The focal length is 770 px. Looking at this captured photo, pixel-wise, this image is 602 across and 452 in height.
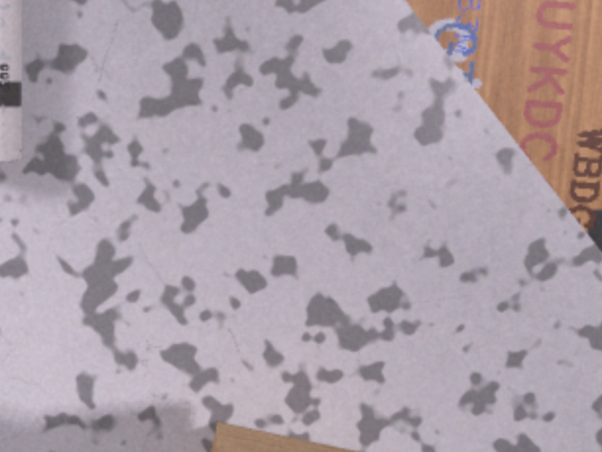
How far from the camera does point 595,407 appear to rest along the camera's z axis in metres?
0.187

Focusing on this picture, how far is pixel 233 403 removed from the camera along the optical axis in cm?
17.5

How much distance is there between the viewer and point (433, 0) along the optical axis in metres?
0.167

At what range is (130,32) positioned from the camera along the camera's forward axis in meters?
0.156
